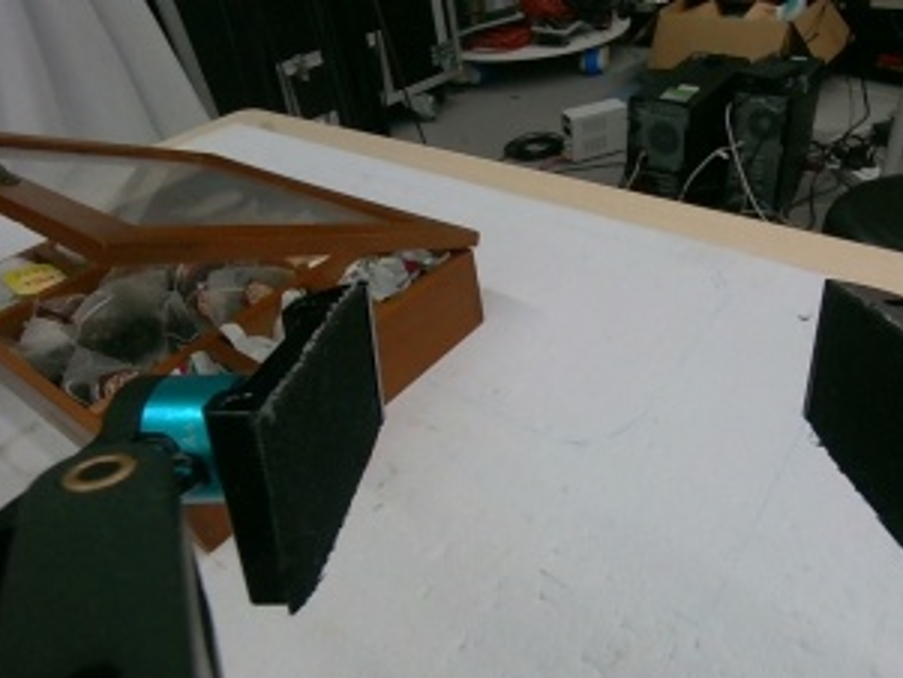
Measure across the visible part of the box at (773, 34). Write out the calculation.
Actual size ≈ 70.1 cm
Opposite edges: (655, 34), (847, 34)
Size in pixels = 847 - 655 = 192 px
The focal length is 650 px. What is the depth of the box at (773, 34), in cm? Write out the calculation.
Depth = focal length × actual size / size in pixels = 650 × 70.1 / 192 = 237.3 cm
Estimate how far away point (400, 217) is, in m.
0.381
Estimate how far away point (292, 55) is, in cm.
197.9
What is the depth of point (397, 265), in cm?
36.4
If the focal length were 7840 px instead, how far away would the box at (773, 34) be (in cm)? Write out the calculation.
Depth = focal length × actual size / size in pixels = 7840 × 70.1 / 192 = 2862.4 cm
